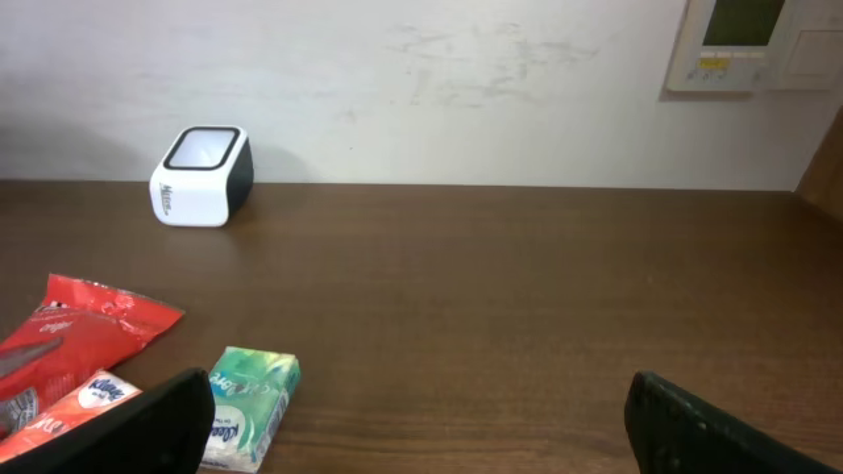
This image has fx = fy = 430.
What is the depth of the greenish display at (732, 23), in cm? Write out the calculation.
True size ≈ 8.4 cm
Endpoints: (709, 23), (776, 23)
Size in pixels = 776 - 709 = 67 px
Depth = focal length * true size / size in pixels = 430 * 8.4 / 67 = 53.9 cm
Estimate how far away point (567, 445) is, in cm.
26.9
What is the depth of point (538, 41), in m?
0.542
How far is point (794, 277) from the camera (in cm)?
44.2
